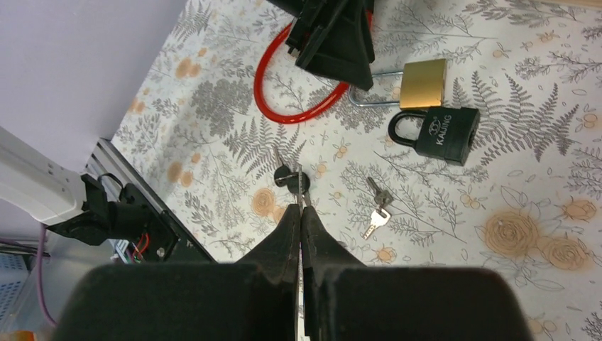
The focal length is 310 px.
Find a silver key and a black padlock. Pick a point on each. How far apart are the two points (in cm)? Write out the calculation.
Silver key: at (381, 216), depth ~ 34.3 cm
Black padlock: at (448, 131), depth ~ 30.3 cm
Gap across the image ~ 10.6 cm
Depth gap = 34.3 - 30.3 = 4.0 cm
Distance = sqrt(gap across the image**2 + depth gap**2) = sqrt(10.6**2 + 4.0**2) = 11.3 cm
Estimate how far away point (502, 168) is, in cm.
29.6
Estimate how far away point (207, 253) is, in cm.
46.7
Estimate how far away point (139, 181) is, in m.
0.595
